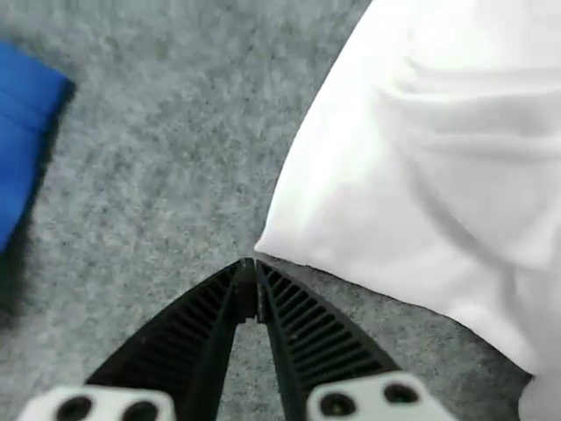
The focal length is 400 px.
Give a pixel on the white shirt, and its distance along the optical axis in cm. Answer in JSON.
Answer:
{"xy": [421, 159], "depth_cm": 13.0}

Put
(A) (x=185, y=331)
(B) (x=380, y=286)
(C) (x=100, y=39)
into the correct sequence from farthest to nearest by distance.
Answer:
(B) (x=380, y=286)
(C) (x=100, y=39)
(A) (x=185, y=331)

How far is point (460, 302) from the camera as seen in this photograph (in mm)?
147

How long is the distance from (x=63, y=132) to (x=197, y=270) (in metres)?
0.062

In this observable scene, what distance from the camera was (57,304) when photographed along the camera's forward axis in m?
0.143

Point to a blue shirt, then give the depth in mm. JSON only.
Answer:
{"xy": [21, 132], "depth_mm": 116}

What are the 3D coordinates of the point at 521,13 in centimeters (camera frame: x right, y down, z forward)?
(7.3, -5.6, 11.5)

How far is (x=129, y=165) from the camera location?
0.127 meters

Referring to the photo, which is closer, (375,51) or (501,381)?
(375,51)

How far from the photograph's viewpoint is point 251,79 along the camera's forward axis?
0.120 m

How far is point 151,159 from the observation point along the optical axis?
0.127 metres

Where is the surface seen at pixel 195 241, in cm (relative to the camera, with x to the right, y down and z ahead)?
(-2.6, 1.2, 13.7)

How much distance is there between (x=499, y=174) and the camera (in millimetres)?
132

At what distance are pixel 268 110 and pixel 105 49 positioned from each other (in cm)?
5.0

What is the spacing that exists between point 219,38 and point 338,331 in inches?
3.42

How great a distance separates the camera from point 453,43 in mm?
118

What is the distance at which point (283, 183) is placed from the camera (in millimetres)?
130

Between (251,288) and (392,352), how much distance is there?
0.072 m

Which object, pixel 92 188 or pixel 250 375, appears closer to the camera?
pixel 92 188
